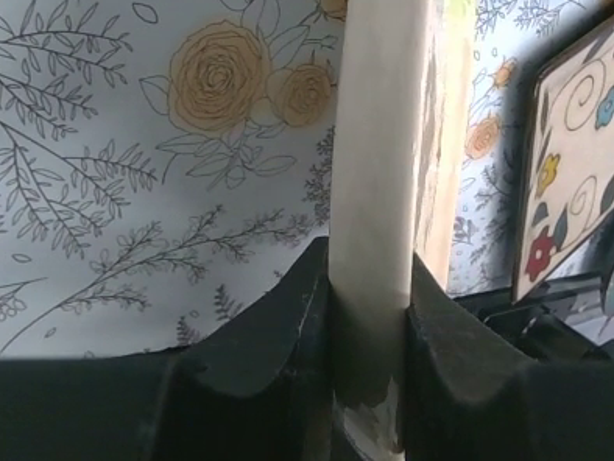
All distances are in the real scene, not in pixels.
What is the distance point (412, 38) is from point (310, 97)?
144 mm

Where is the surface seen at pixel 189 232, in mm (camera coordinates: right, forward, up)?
(-44, 236, -1)

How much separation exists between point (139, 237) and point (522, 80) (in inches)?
9.25

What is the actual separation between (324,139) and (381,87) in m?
0.157

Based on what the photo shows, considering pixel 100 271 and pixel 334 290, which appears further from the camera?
pixel 100 271

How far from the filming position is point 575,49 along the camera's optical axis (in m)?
0.326

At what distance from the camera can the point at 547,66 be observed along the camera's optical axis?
0.317 metres

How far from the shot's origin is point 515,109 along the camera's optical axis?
13.78 inches

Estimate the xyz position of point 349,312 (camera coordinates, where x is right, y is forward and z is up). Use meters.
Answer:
(0.008, 0.111, -0.015)

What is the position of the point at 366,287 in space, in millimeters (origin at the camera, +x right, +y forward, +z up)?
(11, 109, -10)

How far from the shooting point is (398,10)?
0.099m

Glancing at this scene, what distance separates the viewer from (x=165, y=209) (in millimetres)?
223

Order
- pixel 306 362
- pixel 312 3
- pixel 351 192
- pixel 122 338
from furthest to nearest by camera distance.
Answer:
pixel 122 338, pixel 312 3, pixel 351 192, pixel 306 362

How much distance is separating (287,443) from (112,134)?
153mm

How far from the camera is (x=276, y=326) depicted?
0.094 metres

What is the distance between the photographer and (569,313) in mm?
608

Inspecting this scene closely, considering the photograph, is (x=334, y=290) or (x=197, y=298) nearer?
(x=334, y=290)

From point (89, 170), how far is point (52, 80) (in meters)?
0.032

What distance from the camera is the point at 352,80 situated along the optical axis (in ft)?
0.341

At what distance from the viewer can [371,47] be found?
0.334 feet

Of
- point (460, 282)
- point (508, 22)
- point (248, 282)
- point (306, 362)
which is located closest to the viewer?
point (306, 362)

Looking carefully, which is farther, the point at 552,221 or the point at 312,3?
the point at 552,221

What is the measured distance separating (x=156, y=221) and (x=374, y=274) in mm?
133
